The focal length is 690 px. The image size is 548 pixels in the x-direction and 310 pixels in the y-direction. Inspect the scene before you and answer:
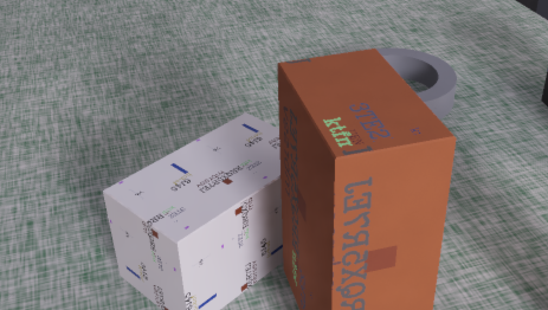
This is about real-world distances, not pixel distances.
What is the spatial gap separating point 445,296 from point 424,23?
41.8 cm

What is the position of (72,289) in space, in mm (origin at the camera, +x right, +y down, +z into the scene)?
(-131, 87, 450)

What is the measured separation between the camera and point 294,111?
0.353m

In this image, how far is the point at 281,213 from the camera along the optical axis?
0.440 meters

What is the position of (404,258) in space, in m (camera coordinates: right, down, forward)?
(0.064, 0.051, 0.342)

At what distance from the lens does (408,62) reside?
658 millimetres

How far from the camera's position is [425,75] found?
25.64 inches

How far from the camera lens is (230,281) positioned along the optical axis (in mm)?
427

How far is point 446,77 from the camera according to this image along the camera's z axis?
61.9cm

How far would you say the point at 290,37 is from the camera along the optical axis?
75.4 centimetres

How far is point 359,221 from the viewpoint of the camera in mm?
320

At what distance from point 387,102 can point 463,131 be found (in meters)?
0.277
